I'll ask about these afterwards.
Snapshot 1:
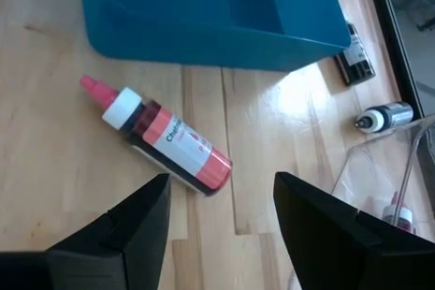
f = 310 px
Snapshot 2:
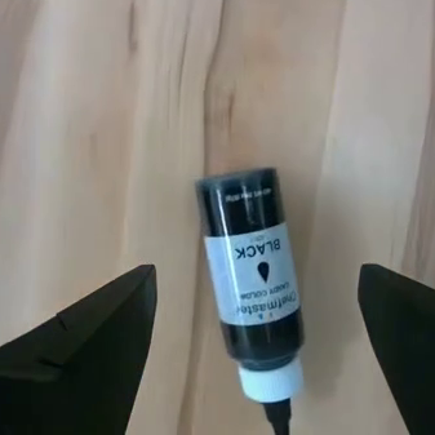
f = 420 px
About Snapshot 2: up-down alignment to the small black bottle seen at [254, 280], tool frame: down: 1 in
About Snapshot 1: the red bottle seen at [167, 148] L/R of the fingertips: left
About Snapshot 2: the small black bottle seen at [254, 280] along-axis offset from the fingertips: 2 in
